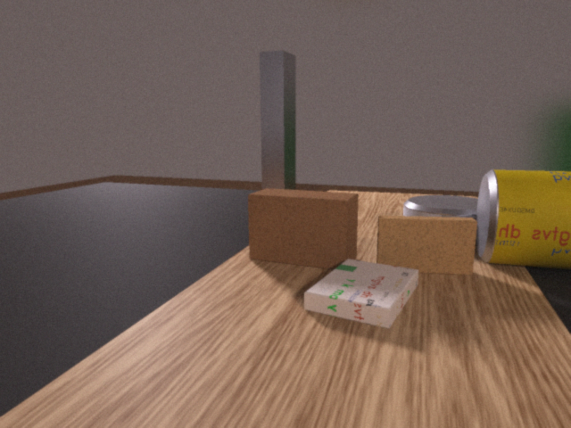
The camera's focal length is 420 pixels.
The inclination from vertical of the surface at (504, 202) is 28 deg.
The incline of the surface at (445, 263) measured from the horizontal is 90 deg.
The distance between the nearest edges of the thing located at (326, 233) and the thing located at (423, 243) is 19mm.
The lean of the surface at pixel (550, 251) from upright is 26 deg.
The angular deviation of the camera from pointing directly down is 78 deg.
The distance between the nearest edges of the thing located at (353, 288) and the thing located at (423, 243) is 15mm.
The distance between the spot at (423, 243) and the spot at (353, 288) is 84mm.
